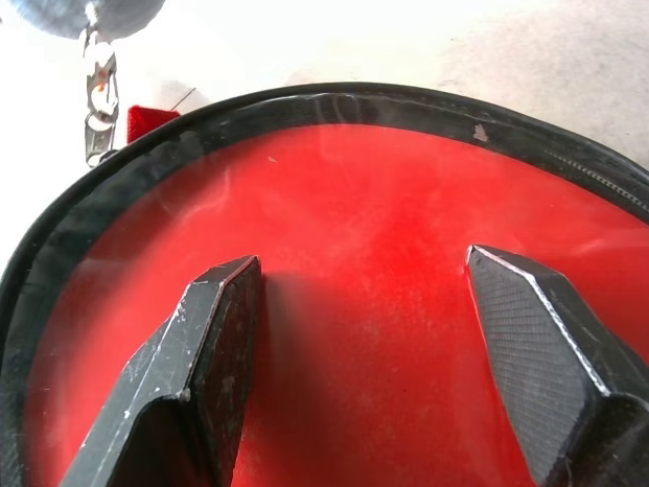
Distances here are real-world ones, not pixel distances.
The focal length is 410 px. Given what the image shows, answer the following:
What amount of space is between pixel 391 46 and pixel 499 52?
0.146 feet

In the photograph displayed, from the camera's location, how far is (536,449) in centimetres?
6.9

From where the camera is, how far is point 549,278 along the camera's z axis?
0.073 m

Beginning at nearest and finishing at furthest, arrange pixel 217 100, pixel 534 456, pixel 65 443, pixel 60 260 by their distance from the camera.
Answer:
pixel 534 456 < pixel 65 443 < pixel 60 260 < pixel 217 100

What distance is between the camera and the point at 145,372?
6.1 centimetres

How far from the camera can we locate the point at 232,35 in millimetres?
181

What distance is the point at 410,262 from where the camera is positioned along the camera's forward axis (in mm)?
110

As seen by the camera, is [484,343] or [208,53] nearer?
[484,343]

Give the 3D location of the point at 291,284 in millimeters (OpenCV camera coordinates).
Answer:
(-9, 11, 110)

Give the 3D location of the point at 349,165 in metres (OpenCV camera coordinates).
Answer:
(0.008, -0.025, 0.132)

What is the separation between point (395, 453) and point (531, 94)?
0.448 ft

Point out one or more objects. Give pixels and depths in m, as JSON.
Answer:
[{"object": "paddle", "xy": [391, 268], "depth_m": 0.110}]

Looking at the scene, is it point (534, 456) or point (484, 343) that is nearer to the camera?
point (534, 456)

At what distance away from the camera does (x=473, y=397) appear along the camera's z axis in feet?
0.298

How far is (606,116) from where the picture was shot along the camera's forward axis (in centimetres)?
14.6

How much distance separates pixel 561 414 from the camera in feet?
0.204

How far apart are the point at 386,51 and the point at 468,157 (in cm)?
7.0
